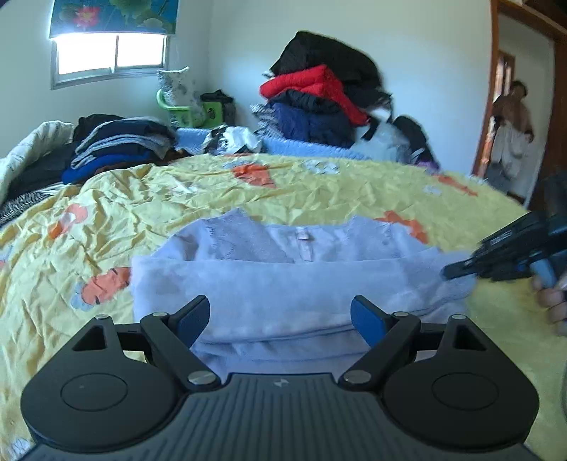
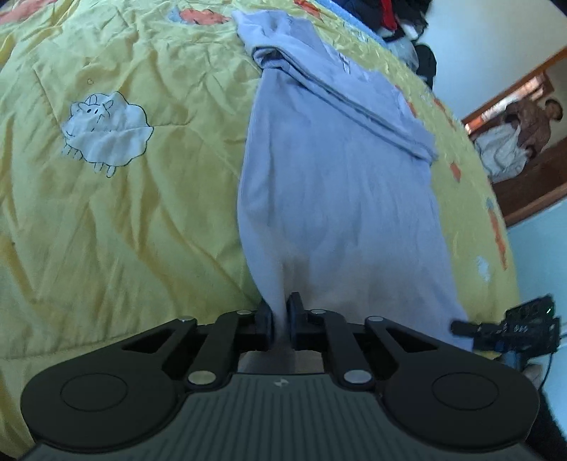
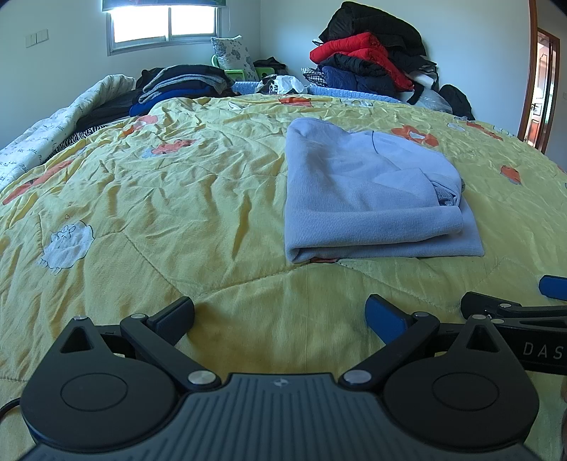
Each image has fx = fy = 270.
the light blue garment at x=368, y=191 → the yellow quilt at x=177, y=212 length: 0.16 m
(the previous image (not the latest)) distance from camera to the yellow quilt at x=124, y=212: 0.13 m
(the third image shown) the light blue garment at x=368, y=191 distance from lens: 0.20 m
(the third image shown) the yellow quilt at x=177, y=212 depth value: 0.22 m
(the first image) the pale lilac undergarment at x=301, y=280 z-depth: 0.28 m
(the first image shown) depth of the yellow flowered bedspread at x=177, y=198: 0.43 m
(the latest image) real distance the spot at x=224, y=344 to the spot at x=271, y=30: 3.03 m
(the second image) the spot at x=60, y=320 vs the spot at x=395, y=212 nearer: The spot at x=60, y=320
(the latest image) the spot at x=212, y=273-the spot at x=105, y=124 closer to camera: The spot at x=212, y=273
